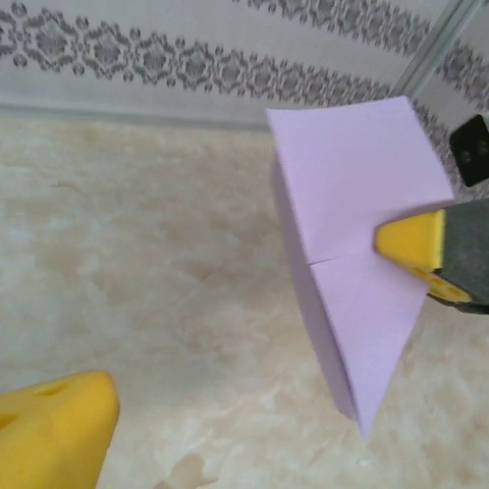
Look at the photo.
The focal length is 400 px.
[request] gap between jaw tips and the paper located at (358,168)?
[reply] 6.6 inches
